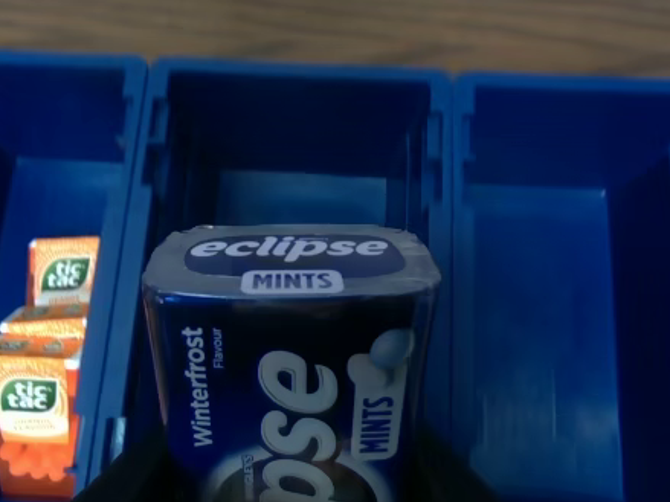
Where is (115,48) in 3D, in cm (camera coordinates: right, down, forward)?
(-11.5, -10.6, 25.4)

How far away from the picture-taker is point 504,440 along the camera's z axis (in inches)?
8.45

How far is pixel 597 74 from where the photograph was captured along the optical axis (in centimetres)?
26.3

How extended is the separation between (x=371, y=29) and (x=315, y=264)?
22.9 centimetres

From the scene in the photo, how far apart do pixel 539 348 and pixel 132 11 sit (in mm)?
263

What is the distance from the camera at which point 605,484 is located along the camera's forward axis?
0.210m

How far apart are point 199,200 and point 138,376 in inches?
3.20

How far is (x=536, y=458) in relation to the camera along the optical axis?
213mm

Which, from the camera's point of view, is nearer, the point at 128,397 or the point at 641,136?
the point at 128,397

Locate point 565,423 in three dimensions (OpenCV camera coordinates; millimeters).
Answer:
(97, 73, 216)

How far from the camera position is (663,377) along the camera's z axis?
0.192 meters

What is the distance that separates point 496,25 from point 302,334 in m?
0.257

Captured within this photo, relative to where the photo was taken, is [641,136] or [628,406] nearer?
[641,136]

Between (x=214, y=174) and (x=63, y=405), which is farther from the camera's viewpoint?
(x=214, y=174)

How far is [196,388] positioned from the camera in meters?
0.064

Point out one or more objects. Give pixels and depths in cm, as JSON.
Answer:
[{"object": "dark blue mint box", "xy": [293, 359], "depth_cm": 6.2}]

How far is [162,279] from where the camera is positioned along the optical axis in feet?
0.210

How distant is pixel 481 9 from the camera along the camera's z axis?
0.268m
